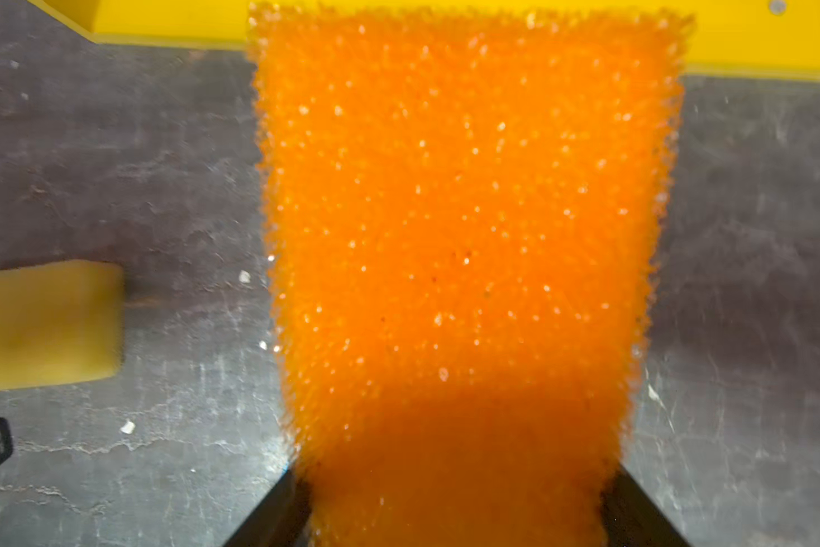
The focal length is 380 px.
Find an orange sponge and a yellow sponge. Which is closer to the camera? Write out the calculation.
Orange sponge: pixel (465, 142), depth ≈ 6.1 cm
Yellow sponge: pixel (25, 326), depth ≈ 23.1 cm
Comparison: 6.1 < 23.1
Closer to the camera: orange sponge
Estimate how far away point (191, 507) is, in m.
0.231
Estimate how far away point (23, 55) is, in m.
0.295
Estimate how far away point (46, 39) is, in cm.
29.5
